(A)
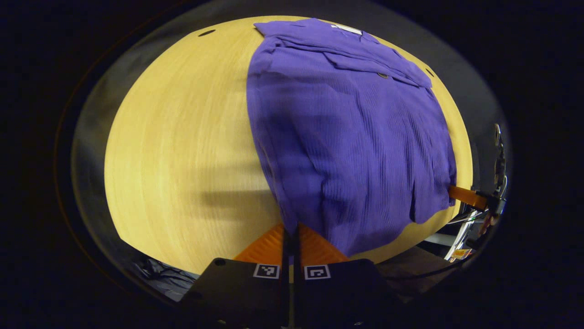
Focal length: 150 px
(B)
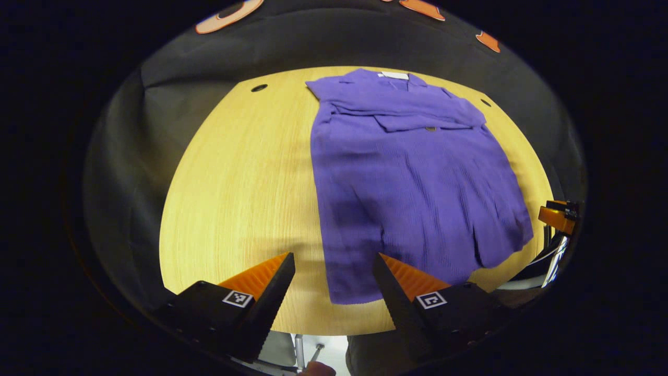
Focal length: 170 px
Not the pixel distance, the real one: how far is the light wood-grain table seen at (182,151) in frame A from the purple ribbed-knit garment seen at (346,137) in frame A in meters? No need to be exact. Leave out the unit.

0.19

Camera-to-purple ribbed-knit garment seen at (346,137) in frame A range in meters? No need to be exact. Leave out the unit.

0.15

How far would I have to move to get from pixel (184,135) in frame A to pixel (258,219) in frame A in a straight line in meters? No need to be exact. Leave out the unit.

0.15

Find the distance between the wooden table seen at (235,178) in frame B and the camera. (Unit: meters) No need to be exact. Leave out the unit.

0.25

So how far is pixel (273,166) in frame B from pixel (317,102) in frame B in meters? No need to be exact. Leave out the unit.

0.22

